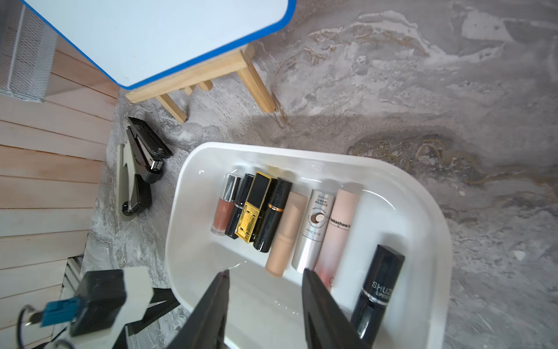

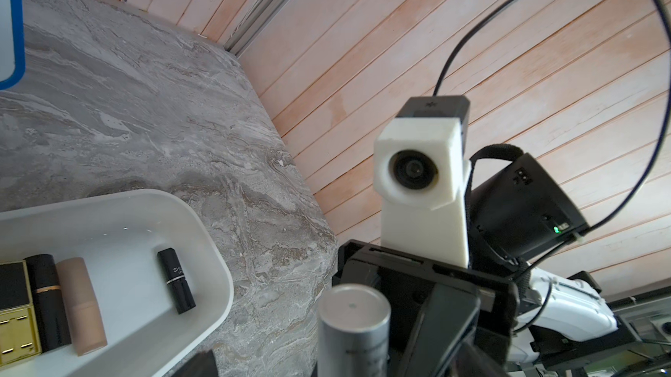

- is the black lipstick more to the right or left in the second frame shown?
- left
